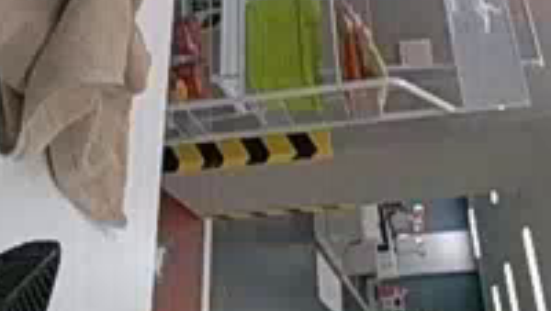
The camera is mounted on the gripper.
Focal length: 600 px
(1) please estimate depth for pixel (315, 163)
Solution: 2.49 meters.
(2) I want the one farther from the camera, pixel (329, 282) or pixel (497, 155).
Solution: Pixel (329, 282).
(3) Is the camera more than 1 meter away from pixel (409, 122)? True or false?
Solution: True.
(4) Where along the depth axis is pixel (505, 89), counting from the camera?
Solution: 1.77 meters.
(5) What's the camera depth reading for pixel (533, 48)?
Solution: 2.17 meters.
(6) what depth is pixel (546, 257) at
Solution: 7.52 meters.
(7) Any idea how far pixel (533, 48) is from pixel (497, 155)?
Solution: 0.48 meters.
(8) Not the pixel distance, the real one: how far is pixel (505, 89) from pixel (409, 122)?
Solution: 0.55 meters.
